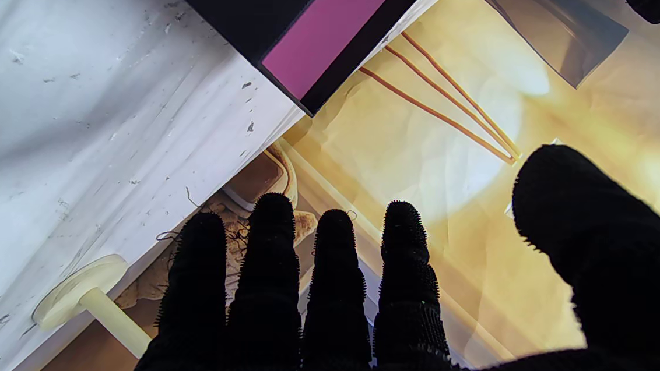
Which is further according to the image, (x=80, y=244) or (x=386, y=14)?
(x=80, y=244)

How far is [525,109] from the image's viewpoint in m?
0.717

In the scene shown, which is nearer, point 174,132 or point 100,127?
point 100,127

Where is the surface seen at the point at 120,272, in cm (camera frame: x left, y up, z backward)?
(23.4, -9.8, -35.3)

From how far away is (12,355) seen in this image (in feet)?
1.032

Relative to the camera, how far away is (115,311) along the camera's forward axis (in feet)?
1.059

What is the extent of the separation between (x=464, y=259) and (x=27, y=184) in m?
0.596

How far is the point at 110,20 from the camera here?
0.459 feet

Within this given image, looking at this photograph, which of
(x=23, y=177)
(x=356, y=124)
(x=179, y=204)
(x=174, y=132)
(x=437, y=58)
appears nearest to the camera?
(x=23, y=177)

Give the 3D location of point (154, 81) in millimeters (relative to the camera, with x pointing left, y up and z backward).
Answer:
(106, 63, -191)

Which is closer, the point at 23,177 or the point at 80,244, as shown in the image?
the point at 23,177

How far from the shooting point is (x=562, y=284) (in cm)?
60.4

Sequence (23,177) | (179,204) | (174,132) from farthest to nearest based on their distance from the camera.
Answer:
(179,204), (174,132), (23,177)

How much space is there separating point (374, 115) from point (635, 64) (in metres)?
0.783

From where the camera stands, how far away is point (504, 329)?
0.556m

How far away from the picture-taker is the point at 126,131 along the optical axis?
0.204m

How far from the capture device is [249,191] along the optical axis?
1.798 feet

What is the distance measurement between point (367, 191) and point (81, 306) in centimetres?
43.3

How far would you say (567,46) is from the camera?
81.4cm

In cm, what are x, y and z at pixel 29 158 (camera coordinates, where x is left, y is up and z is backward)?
(15.3, 1.4, -15.8)

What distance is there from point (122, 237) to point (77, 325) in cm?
25.5

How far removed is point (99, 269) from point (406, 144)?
20.54 inches
